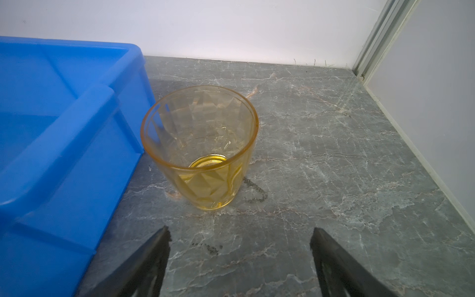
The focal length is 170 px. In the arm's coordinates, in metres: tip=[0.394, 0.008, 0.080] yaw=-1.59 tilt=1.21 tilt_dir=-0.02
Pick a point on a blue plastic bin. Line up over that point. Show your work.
Blue plastic bin: at (57, 134)
Spot straight below the gripper: (237, 262)
Gap right in the picture: about -0.107 m
Gap up in the picture: about 0.045 m
Picture right, in the arm's axes = (cos(yaw), sin(yaw)) = (cos(-1.59), sin(-1.59)) = (-0.019, -1.000)
Picture up, in the arm's axes = (-sin(yaw), cos(yaw)) = (1.000, -0.019)
Move = gap right * picture right + gap up * picture up = -0.107 * (-0.019, -1.000) + 0.045 * (1.000, -0.019) = (0.047, 0.106) m
New position = tip + move = (0.394, 0.008) + (0.047, 0.106) = (0.441, 0.114) m
Distance to move = sqrt(0.047^2 + 0.106^2) = 0.116 m
Lined up already (within 0.02 m)? 0.116 >= 0.02, so no
